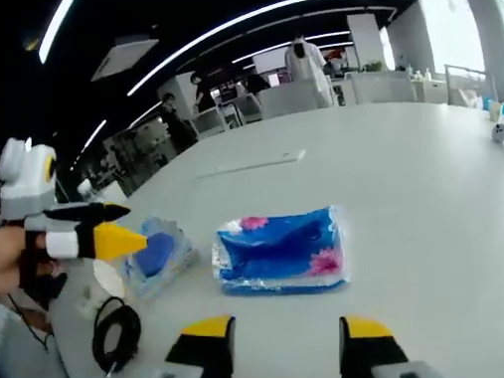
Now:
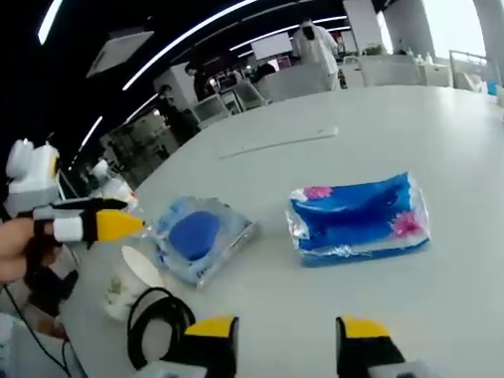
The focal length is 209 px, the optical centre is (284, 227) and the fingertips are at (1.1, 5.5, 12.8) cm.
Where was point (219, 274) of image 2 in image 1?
[161, 293]
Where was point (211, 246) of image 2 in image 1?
[163, 266]
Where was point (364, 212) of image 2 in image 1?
[282, 247]
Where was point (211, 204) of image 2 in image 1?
[171, 226]
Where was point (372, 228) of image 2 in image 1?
[291, 263]
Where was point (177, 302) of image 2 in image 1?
[133, 312]
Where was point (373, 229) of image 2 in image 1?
[292, 264]
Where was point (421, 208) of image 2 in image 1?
[339, 247]
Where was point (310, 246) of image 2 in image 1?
[231, 276]
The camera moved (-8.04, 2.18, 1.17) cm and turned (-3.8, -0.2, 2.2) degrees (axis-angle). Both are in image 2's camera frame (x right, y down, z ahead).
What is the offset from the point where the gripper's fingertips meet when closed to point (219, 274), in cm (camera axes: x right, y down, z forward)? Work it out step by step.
In image 1: (161, 293)
Lens distortion: too large to triangulate
Estimated depth: about 22.6 cm
Right of the camera: about -7.4 cm
Down from the camera: about 5.4 cm
From the fingertips = (right, down, depth) - fingertips = (-7.4, 5.4, 22.6) - (1.1, 5.5, 12.8) = (-8.5, -0.1, 9.8) cm
Between the fingers? no
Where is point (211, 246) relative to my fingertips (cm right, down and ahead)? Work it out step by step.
In image 1: (163, 266)
Lens distortion: too large to triangulate
Estimated depth: about 25.4 cm
Right of the camera: about -9.3 cm
Down from the camera: about 2.4 cm
From the fingertips = (right, down, depth) - fingertips = (-9.3, 2.4, 25.4) - (1.1, 5.5, 12.8) = (-10.4, -3.1, 12.6) cm
Between the fingers? no
